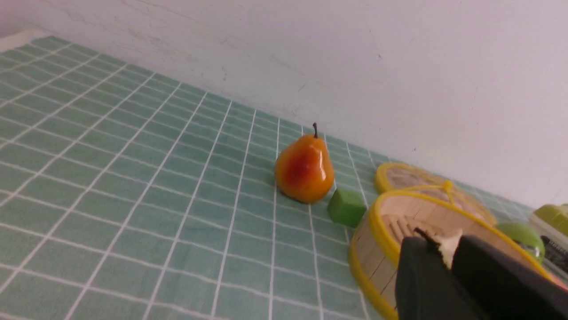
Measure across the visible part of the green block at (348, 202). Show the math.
Real size ≈ 4.5 cm
Endpoints: (342, 224), (352, 191)
Size in the image = √((352 − 342)² + (224 − 191)²) = 34 px
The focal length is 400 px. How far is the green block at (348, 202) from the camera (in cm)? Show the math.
Distance = focal length × real size ÷ size in the image = 400 × 4.5 ÷ 34 = 52.9 cm
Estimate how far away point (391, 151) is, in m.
0.830
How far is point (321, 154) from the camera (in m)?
0.493
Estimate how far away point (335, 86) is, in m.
0.767
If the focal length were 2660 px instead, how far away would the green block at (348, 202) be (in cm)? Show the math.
Distance = focal length × real size ÷ size in the image = 2660 × 4.5 ÷ 34 = 352.1 cm
